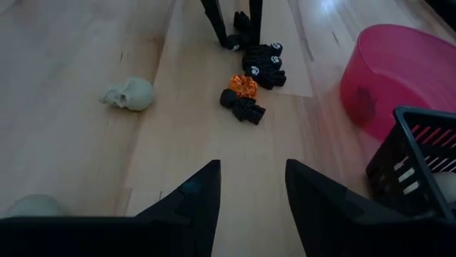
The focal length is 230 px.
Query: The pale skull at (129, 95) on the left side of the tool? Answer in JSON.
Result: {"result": true}
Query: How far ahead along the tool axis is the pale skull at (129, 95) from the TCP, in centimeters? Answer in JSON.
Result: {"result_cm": 5.3}
